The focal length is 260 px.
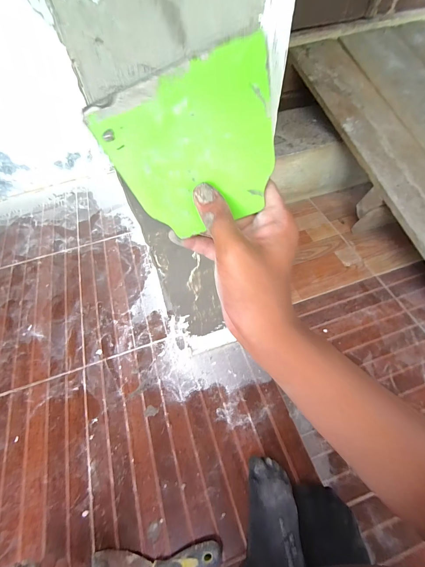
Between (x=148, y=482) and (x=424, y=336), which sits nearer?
(x=148, y=482)

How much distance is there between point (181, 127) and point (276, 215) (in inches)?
3.60

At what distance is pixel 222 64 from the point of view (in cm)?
16.8

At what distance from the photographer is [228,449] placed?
496 millimetres

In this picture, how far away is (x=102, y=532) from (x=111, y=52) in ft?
2.107

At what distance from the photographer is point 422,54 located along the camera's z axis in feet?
2.748

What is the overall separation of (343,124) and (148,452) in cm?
93.8

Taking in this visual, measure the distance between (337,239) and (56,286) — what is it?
0.854 m

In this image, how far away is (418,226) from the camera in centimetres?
62.3

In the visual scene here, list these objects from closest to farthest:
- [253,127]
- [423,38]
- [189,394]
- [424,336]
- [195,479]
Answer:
[253,127] < [195,479] < [189,394] < [424,336] < [423,38]

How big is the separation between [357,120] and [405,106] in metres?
0.155

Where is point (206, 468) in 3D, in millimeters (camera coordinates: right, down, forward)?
(-12, 343, 483)

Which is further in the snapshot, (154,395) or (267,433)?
(154,395)

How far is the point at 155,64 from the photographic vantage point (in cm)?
17.4

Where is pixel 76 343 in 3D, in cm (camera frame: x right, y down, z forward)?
(-33.5, 14.8, 64.2)

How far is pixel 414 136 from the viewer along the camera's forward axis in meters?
0.721

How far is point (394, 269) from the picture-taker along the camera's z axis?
28.51 inches

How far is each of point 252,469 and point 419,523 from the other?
29.1 cm

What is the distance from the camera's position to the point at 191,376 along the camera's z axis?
578 mm

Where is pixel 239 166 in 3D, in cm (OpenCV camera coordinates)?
(2.0, -8.6, 19.2)

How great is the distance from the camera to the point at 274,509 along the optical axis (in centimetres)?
39.9

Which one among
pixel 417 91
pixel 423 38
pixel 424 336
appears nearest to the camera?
pixel 424 336

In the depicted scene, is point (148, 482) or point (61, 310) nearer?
point (148, 482)
